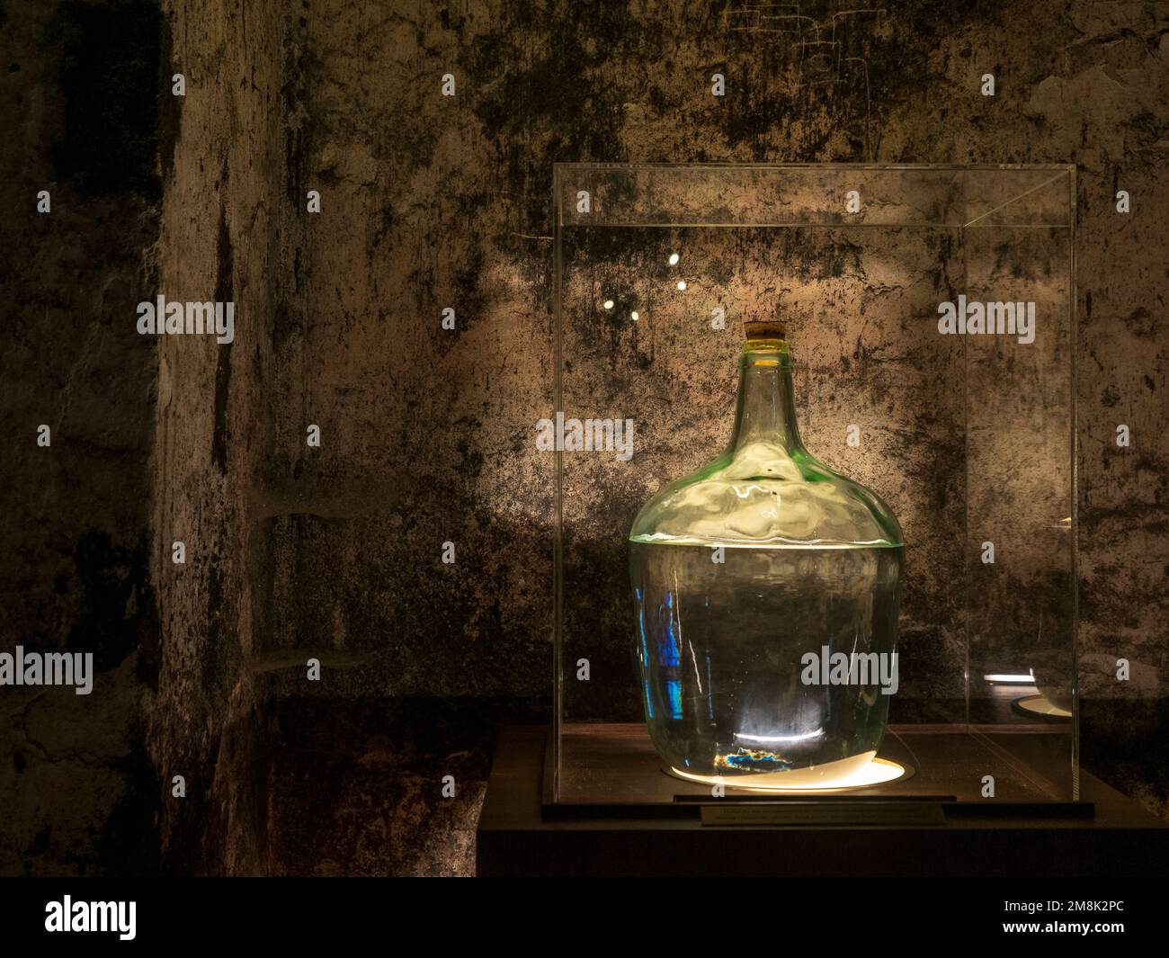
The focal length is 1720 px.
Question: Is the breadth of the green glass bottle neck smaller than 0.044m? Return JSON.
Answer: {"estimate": false}

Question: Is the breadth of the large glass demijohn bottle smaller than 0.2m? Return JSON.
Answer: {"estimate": false}

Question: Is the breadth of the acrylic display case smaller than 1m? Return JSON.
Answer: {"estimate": true}

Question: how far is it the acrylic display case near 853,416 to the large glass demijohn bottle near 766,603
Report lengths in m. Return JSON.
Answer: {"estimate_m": 0.31}

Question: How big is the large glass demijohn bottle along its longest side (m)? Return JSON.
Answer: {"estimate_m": 0.47}

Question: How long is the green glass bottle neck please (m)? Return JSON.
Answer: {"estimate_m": 0.11}

